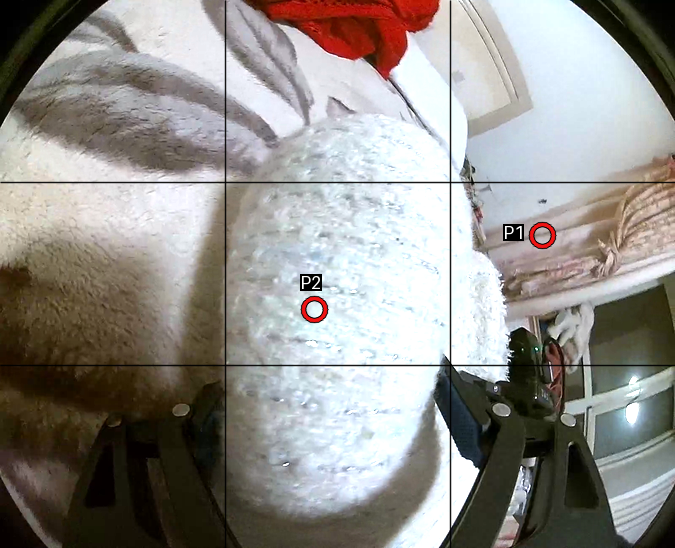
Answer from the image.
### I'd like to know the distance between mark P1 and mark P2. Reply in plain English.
The direct distance between mark P1 and mark P2 works out to 164.2 centimetres.

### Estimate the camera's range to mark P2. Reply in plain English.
By my estimate, mark P2 is 7.4 centimetres from the camera.

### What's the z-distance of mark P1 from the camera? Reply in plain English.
By my estimate, mark P1 is 115.7 centimetres from the camera.

